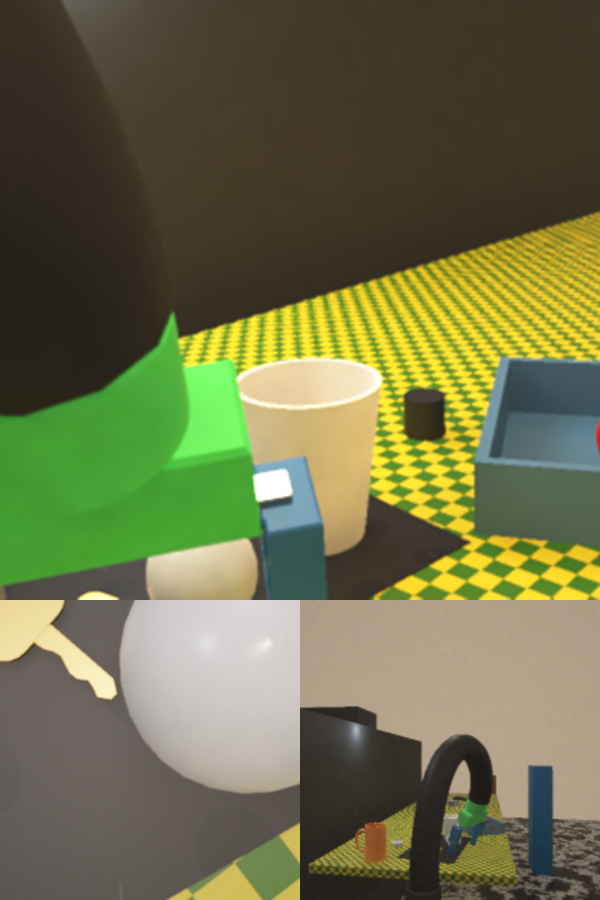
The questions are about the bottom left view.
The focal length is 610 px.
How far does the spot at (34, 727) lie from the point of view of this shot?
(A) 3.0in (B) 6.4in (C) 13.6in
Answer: B
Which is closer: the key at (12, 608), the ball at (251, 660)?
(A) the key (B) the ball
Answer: B
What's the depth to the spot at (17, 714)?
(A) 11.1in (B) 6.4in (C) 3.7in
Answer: B
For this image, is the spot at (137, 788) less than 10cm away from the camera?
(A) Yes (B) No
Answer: B
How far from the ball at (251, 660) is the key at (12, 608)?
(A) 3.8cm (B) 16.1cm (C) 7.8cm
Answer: C
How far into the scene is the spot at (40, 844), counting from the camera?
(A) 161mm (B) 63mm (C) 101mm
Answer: A
